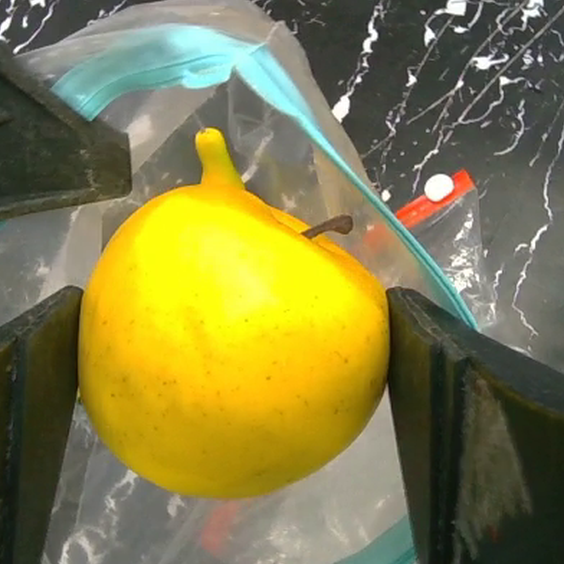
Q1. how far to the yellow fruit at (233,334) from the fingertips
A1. My estimate: 3.7 centimeters.

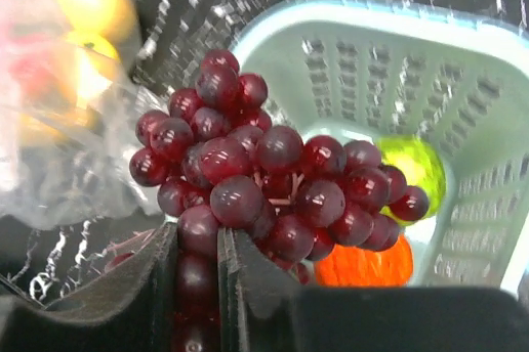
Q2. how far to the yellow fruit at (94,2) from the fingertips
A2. My estimate: 37.7 centimeters.

